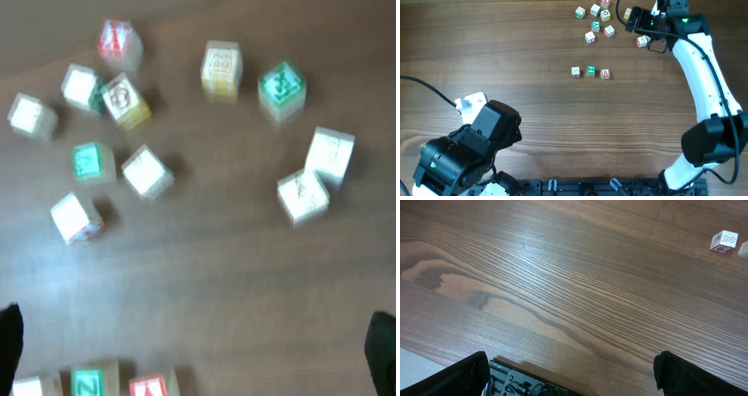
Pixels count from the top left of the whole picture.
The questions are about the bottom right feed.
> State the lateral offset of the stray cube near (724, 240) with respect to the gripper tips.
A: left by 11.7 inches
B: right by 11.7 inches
B: right by 11.7 inches
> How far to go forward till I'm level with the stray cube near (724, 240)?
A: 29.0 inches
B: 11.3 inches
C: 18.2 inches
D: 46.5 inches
B: 11.3 inches
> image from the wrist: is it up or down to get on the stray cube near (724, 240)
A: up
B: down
A: up
